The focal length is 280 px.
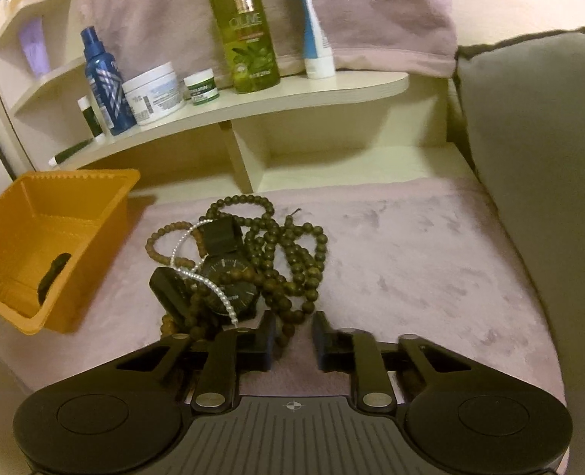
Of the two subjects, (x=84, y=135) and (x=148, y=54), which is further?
(x=84, y=135)

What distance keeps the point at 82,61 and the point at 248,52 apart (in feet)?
0.84

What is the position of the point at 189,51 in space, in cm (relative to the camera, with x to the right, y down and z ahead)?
(-11.5, -21.1, 25.6)

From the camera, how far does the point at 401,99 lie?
0.28m

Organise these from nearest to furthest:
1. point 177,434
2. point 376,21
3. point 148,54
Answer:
point 177,434, point 376,21, point 148,54

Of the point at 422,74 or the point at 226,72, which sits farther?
the point at 226,72

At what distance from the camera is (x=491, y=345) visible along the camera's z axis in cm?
13.0

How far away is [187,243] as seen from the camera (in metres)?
0.25

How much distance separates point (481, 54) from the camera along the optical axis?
182 millimetres

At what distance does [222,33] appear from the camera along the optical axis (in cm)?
21.0

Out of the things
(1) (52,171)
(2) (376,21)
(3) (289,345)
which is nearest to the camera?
(3) (289,345)

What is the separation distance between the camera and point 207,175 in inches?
13.99

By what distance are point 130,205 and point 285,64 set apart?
26.6 centimetres

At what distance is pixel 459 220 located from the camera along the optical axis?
205mm

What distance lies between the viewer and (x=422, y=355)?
0.232 feet

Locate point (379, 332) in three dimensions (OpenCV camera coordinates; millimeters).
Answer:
(51, 55, 156)

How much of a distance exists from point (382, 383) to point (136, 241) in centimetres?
28.8

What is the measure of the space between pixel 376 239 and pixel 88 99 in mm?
435

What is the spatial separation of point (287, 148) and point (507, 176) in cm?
25.3

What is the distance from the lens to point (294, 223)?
239 millimetres

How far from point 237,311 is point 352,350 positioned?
10.4cm

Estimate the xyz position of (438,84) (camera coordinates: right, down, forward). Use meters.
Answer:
(0.161, -0.172, 0.255)

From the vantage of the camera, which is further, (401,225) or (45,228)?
(45,228)
